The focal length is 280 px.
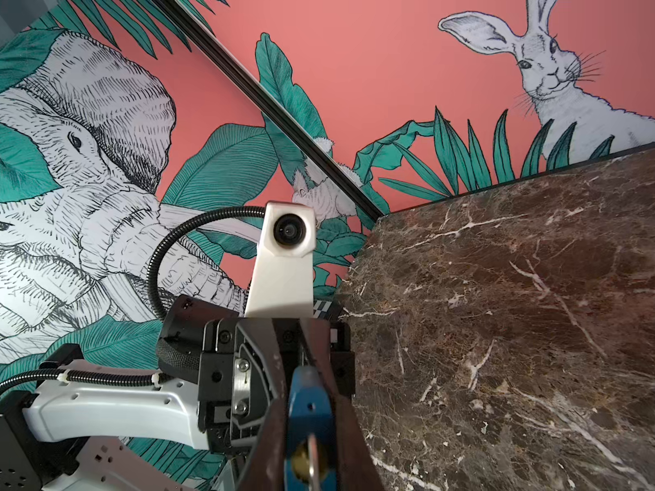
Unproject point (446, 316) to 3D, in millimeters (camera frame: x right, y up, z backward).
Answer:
(192, -109, -462)

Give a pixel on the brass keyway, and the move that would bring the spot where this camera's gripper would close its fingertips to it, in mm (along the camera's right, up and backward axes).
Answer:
(301, 463), offset (2, 5, 29)

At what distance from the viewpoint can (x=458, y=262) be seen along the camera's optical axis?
519 mm

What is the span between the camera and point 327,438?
2.71 inches

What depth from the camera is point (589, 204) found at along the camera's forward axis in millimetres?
406

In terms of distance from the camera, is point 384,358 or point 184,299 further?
point 384,358

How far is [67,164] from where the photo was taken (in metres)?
0.583

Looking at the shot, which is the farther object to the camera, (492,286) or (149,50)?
(149,50)

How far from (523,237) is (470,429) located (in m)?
0.277

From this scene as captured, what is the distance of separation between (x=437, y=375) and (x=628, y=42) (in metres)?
0.452

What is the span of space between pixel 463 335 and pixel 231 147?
2.274 feet

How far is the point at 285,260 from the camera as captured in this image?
0.603 feet

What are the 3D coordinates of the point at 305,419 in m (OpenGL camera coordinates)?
(-0.006, -0.045, -0.074)

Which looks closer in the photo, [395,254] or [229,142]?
[395,254]

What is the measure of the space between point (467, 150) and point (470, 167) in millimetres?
43

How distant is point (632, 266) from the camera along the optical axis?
324 millimetres

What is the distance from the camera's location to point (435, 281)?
1.748ft

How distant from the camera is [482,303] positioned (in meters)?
0.431
